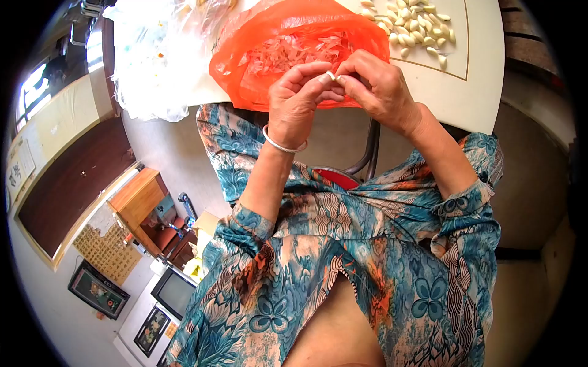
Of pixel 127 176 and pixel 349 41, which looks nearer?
pixel 349 41

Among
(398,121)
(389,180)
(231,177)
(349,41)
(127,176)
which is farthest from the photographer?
(127,176)

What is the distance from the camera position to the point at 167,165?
1658 mm

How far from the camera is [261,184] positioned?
269 mm

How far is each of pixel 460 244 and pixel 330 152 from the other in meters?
0.75

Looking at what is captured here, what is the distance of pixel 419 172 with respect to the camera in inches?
11.41

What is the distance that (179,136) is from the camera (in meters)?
1.23

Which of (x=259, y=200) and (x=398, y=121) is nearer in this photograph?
(x=398, y=121)

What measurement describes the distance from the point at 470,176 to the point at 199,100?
55.8 centimetres

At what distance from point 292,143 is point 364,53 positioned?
0.15 meters

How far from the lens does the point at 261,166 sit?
25.9 centimetres

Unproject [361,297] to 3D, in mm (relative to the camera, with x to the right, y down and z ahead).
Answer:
(62, 102, 144)

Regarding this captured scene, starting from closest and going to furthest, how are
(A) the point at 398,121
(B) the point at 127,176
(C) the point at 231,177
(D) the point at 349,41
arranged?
(A) the point at 398,121
(D) the point at 349,41
(C) the point at 231,177
(B) the point at 127,176

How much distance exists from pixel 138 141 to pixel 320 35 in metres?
2.55

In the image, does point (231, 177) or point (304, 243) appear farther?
point (231, 177)

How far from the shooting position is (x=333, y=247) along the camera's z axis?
0.21 m

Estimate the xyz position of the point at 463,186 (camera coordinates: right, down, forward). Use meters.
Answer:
(0.228, 0.000, 0.177)

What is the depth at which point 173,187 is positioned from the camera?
1906mm

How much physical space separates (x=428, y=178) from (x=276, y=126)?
0.897ft

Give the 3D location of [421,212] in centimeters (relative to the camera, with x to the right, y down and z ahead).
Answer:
(23.5, 4.8, 28.5)

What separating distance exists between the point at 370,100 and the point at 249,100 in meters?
0.21

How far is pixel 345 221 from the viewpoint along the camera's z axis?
305 mm

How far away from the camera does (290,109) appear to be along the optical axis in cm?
21.3
